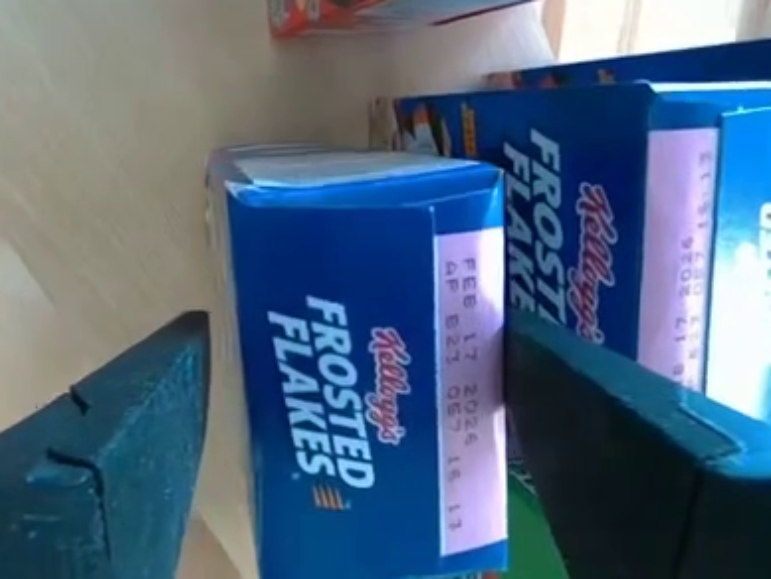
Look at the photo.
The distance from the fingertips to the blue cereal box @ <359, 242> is 2.6 centimetres.
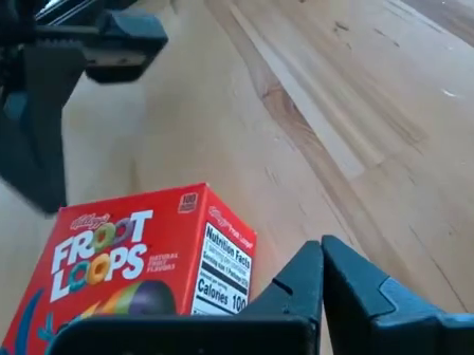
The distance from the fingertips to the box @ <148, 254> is 5.7 centimetres.
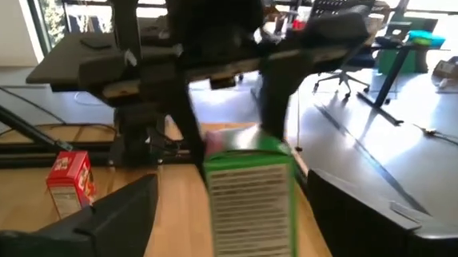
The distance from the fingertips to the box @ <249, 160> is 2.2 centimetres.
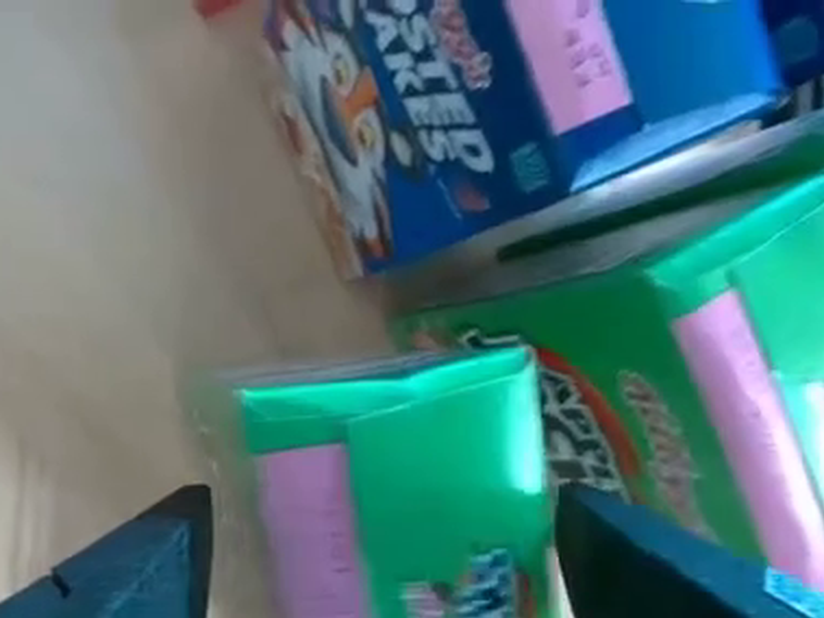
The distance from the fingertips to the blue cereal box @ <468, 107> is 7.2 centimetres.
